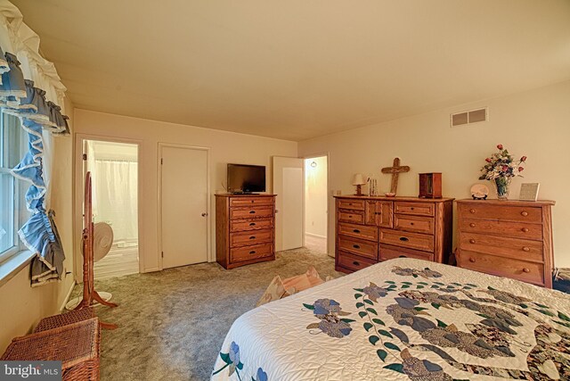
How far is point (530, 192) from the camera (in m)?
2.385
